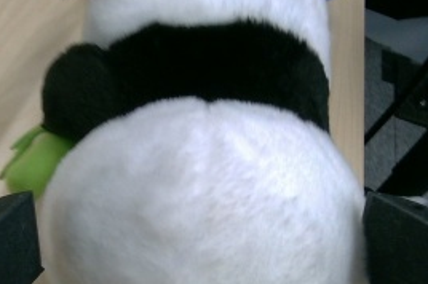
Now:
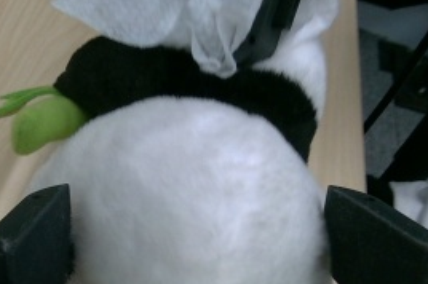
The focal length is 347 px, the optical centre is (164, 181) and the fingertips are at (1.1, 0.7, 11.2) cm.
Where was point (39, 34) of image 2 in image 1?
[26, 18]
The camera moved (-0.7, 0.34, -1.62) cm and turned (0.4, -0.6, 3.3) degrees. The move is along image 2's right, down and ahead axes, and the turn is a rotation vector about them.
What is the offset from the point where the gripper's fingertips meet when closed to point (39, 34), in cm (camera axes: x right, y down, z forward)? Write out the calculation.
In image 1: (26, 18)
Lens distortion: small
Corrected for the turn = (26, 18) rotated by (-0.4, 0.6, -3.3) degrees = (22, 30)
Disparity in x = 22 − 39 = -17 px
Pixels from centre = 22 − 164 = -142 px
Depth = (focal length × move right − pixels from centre × move ahead) ÷ disparity = (347 × (-0.7) − (-142) × (-1.62)) ÷ (-17) = (-242.9 − 230.04) ÷ (-17) = -472.94 ÷ (-17) = 27.8 cm
Right of the camera = (x − centre x) × depth ÷ focal length = (39 − 164) × 27.8 ÷ 347 = -10.0 cm
Down from the camera = (y − centre y) × depth ÷ focal length = (34 − 181) × 27.8 ÷ 347 = -11.8 cm
From the fingertips = (right, down, depth) − fingertips = (-10.0, -11.8, 27.8) − (1.1, 0.7, 11.2) = (-11.1, -12.5, 16.6) cm
Would the fingertips close on that exact spot? no
